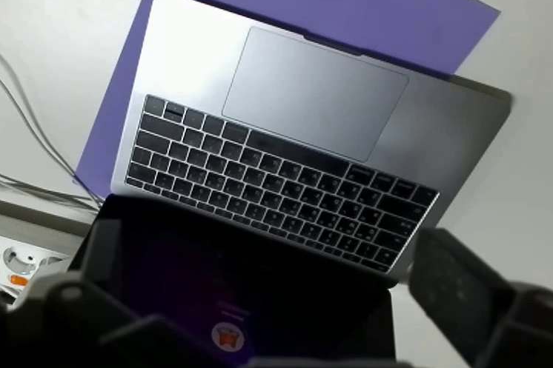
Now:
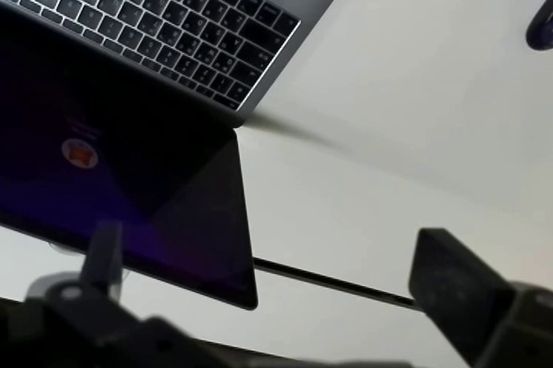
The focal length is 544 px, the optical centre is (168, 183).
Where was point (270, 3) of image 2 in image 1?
[404, 180]
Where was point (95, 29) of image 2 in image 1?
[243, 214]
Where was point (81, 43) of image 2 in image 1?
[232, 225]
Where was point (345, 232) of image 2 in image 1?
out of view
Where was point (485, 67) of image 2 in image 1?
out of view
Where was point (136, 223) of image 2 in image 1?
out of view
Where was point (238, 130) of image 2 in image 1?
[393, 288]
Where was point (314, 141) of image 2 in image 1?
hidden
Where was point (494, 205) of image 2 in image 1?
out of view
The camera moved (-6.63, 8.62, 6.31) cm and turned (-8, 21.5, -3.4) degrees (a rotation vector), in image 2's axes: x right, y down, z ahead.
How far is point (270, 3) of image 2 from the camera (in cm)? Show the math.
Match in image 1: (404, 180)
Lens distortion: small
Without the rotation = (404, 180) rotated by (8, -21.5, 3.4) degrees = (189, 113)
Disparity in y = 113 − 3 = 110 px
Pixels from centre = 113 − 183 = -70 px
Depth = (focal length × move down − pixels from centre × move ahead) ÷ disparity = (544 × 8.62 − (-70) × 6.31) ÷ 110 = (4689.28 − (-441.7)) ÷ 110 = 5130.98 ÷ 110 = 46.6 cm
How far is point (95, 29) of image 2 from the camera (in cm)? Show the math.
Match in image 1: (243, 214)
Lens distortion: small
Without the rotation = (243, 214) rotated by (8, -21.5, 3.4) degrees = (36, 135)
Disparity in y = 135 − 29 = 106 px
Pixels from centre = 135 − 183 = -48 px
Depth = (focal length × move down − pixels from centre × move ahead) ÷ disparity = (544 × 8.62 − (-48) × 6.31) ÷ 106 = (4689.28 − (-302.88)) ÷ 106 = 4992.16 ÷ 106 = 47.1 cm
